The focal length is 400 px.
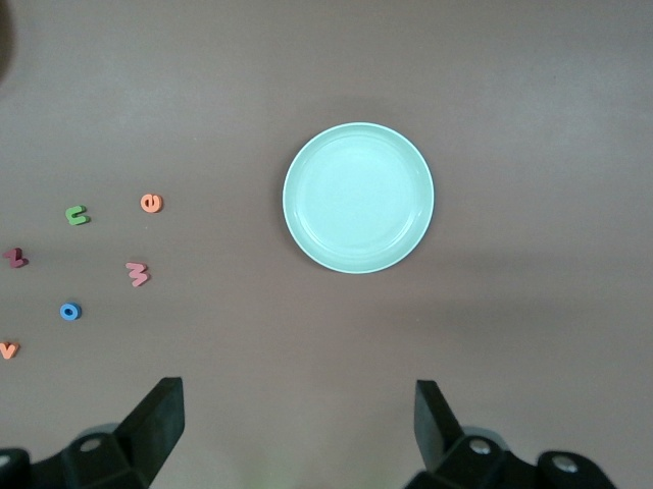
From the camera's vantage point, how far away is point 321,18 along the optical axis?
19.41 inches

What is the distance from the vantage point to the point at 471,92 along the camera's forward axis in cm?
51.4

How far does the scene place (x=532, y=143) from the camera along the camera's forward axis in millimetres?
529

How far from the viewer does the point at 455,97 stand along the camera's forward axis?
0.515m

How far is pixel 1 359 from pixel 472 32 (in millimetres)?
808

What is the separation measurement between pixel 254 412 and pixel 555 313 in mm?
478

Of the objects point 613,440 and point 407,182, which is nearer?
point 407,182

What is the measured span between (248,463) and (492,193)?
55.7 cm

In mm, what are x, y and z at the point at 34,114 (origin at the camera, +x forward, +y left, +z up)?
(511, 385, 172)

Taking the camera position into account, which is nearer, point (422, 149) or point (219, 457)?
point (422, 149)

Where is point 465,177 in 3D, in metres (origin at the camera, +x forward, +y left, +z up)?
(0.537, -0.186, 0.093)

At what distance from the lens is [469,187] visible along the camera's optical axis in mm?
540

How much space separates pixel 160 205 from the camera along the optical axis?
1.756 feet

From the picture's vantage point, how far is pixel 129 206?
539mm

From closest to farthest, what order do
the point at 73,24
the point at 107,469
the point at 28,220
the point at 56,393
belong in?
the point at 107,469, the point at 73,24, the point at 28,220, the point at 56,393

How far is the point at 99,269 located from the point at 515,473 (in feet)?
1.937

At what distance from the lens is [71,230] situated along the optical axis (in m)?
0.544
